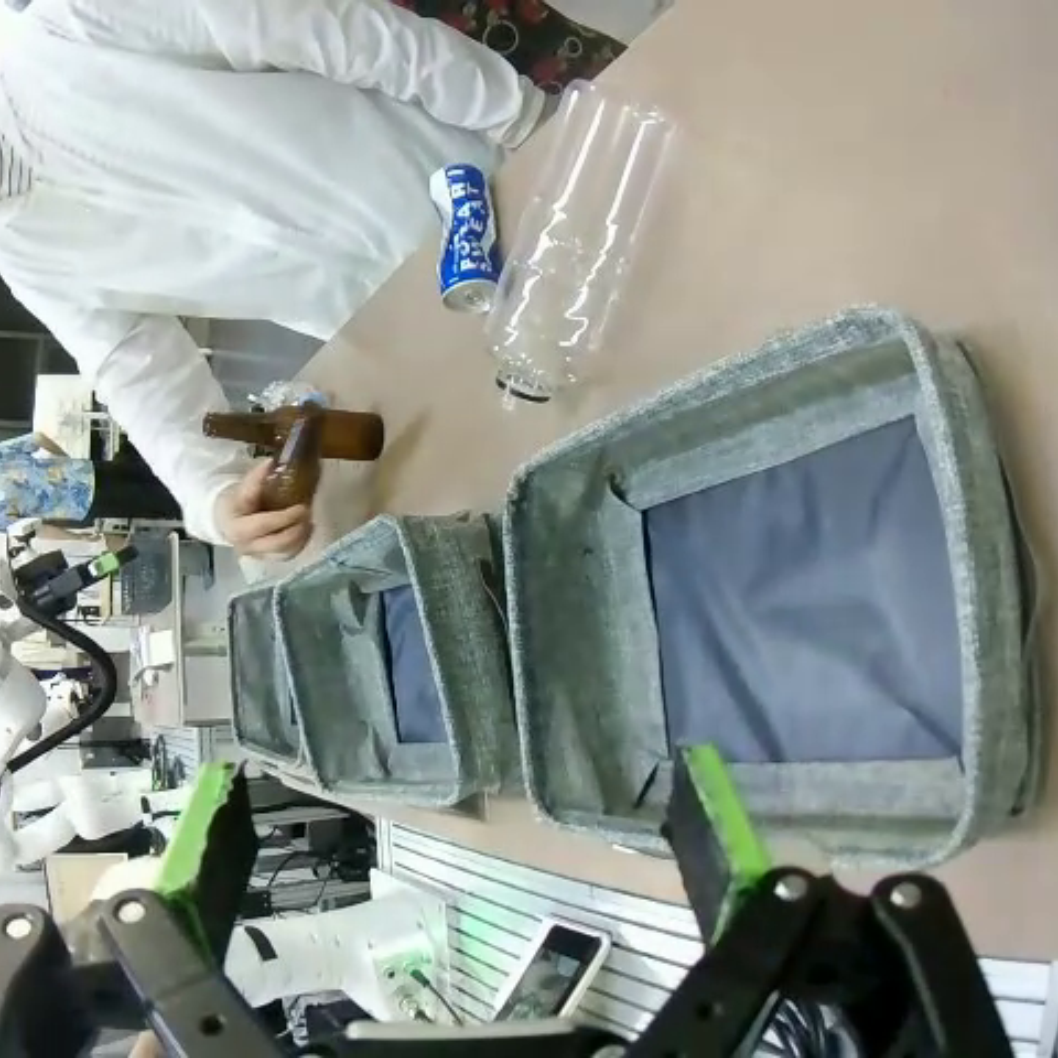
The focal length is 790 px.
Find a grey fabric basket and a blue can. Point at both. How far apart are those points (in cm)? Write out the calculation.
Grey fabric basket: at (560, 664), depth ~ 49.1 cm
Blue can: at (466, 234), depth ~ 63.7 cm
Offset across the image ~ 34.2 cm
Depth offset = 63.7 - 49.1 = 14.6 cm
Total distance = sqrt(offset across the image**2 + depth offset**2) = sqrt(34.2**2 + 14.6**2) = 37.2 cm
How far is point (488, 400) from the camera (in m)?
0.669
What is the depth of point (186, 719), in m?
2.434
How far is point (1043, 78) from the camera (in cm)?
24.4
